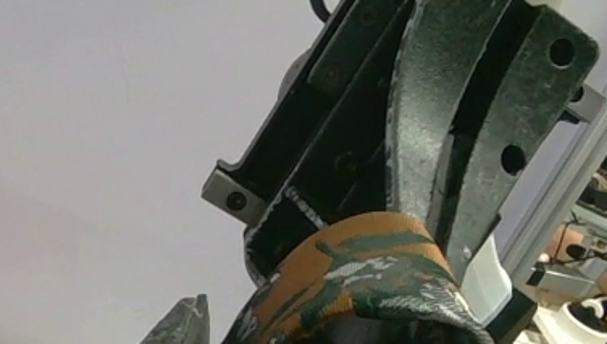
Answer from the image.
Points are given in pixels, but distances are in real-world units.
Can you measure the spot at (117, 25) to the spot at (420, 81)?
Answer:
23.1 in.
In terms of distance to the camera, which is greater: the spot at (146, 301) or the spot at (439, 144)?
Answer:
The spot at (146, 301).
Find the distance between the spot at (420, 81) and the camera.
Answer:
6.9 in.
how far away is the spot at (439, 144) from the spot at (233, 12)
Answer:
22.6 in.
